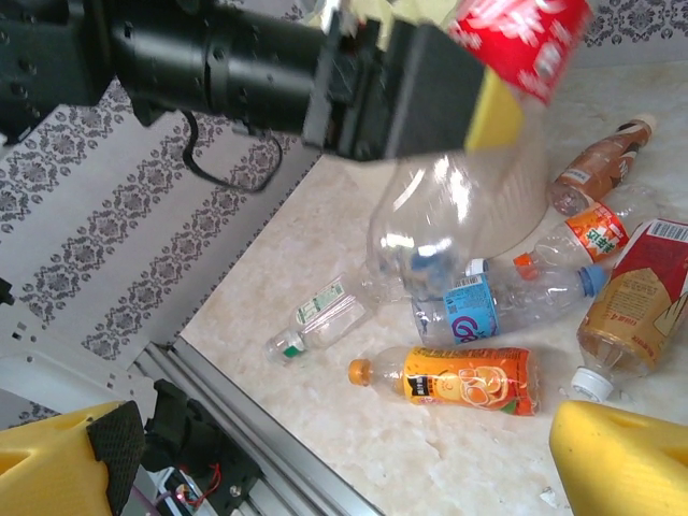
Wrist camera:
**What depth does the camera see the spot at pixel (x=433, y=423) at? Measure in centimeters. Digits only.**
45.8

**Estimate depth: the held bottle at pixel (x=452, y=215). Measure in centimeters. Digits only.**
23.4

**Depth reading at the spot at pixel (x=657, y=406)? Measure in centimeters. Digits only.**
36.9

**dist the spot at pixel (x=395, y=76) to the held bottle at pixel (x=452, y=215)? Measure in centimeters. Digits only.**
8.5

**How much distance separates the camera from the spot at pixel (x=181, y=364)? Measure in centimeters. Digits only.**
74.2

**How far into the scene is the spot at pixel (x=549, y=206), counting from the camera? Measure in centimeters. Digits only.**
54.2

